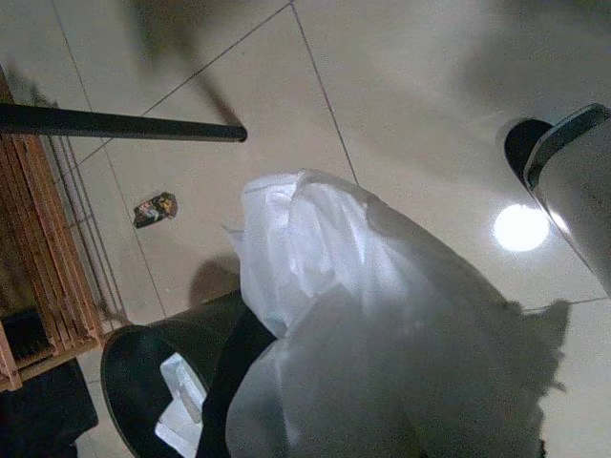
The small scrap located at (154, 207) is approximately 5 cm in width.
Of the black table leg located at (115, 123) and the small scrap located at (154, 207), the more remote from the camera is the small scrap.
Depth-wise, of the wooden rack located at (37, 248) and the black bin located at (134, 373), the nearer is the black bin.
